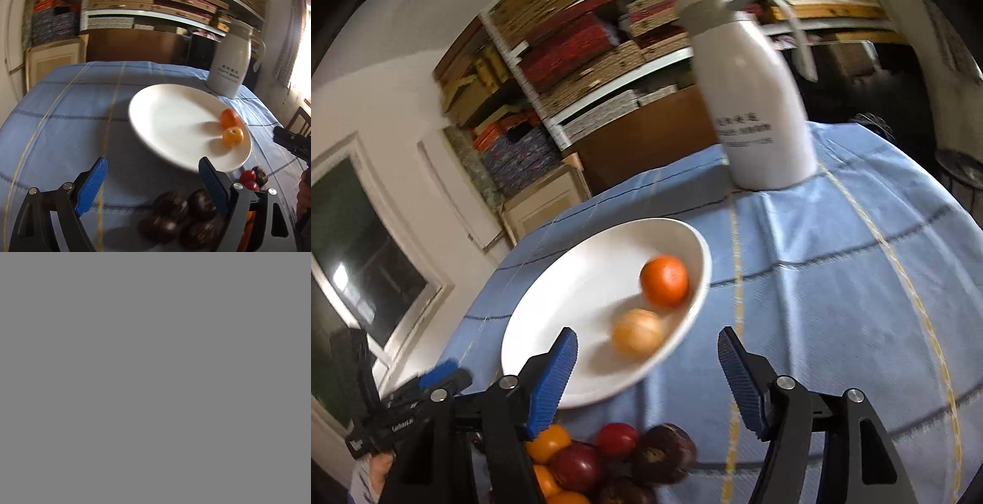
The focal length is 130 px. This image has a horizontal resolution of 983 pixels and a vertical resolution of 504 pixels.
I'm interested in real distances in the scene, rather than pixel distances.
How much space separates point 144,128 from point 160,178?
90mm

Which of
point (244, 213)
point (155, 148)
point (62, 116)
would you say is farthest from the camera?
point (62, 116)

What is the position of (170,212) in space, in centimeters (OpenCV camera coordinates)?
(1.6, 9.4, 12.5)

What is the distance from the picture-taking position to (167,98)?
1.052 ft

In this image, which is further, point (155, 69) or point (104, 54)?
point (104, 54)

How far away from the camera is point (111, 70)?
0.447m

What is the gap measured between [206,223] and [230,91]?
17.43 inches

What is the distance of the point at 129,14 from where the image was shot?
2.563 ft

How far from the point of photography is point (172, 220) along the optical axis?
0.119 m

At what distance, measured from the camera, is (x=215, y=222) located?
0.441ft

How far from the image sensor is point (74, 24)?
75.5 cm

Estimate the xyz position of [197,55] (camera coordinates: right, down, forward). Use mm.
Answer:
(378, -627, 1034)

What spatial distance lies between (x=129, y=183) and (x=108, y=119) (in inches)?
5.47

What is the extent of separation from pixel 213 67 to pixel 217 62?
0.093ft

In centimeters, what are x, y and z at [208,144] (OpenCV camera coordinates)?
(9.9, 3.5, 23.6)

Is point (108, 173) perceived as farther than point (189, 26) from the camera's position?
No

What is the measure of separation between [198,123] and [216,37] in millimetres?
1309

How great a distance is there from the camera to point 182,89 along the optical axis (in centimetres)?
34.3

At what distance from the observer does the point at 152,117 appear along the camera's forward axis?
0.262 meters

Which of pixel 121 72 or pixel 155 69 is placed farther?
pixel 155 69

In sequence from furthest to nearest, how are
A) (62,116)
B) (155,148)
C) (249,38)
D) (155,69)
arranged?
(155,69), (249,38), (62,116), (155,148)

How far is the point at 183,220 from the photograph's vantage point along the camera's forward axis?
136 mm

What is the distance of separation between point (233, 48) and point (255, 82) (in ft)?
4.251
